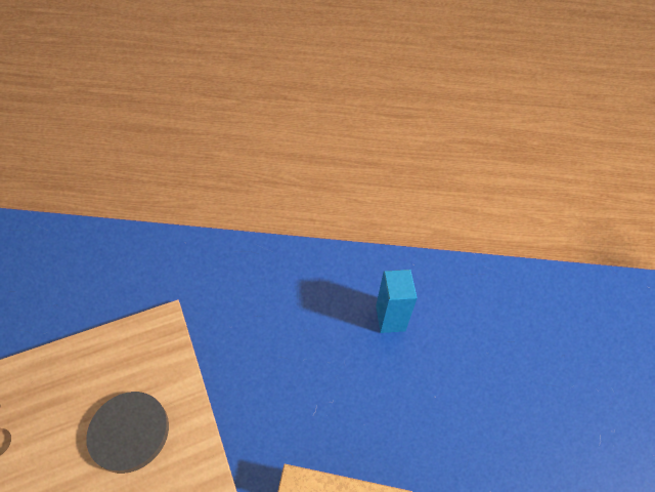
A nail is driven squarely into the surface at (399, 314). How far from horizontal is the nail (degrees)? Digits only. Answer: 0
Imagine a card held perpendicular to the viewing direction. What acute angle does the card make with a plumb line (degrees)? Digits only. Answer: 54
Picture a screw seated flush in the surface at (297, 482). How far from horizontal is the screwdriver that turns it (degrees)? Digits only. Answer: 90
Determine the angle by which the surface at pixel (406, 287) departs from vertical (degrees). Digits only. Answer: 90
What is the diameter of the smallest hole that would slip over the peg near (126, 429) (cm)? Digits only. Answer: 5.3
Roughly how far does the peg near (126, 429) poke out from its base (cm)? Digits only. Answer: 0.8
